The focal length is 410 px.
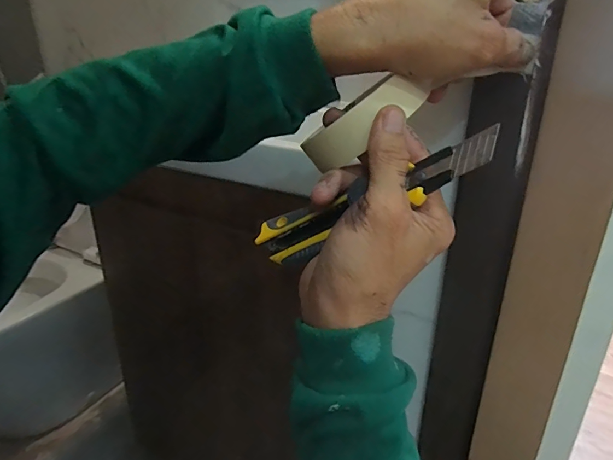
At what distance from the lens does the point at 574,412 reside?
367mm

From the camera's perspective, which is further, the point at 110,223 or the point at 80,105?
the point at 110,223

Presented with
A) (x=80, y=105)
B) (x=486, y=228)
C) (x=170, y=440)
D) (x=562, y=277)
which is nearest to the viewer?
(x=80, y=105)

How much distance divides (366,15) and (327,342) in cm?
17.3

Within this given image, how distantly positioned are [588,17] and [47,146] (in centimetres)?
33.2

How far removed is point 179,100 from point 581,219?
10.84 inches

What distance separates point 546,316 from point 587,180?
4.38 inches

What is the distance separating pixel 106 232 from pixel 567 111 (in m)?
0.839

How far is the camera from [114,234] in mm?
861

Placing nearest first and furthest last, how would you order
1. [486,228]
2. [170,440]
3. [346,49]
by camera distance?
[346,49] < [486,228] < [170,440]

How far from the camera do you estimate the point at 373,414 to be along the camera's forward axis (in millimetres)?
211

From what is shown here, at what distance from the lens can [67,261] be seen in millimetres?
1201

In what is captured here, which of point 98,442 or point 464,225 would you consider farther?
point 98,442

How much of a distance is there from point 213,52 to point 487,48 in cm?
15.1

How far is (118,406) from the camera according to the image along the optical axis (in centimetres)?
124.5

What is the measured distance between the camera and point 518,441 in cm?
37.0

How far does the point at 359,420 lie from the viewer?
212mm

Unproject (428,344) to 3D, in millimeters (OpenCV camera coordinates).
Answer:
(123, 113, 404)

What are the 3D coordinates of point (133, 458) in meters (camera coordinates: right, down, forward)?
(-0.408, 0.544, 1.072)

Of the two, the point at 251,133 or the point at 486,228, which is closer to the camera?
the point at 251,133

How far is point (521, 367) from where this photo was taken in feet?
1.114

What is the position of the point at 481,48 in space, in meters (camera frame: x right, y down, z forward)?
(0.097, -0.100, 0.210)

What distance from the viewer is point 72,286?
1099 millimetres
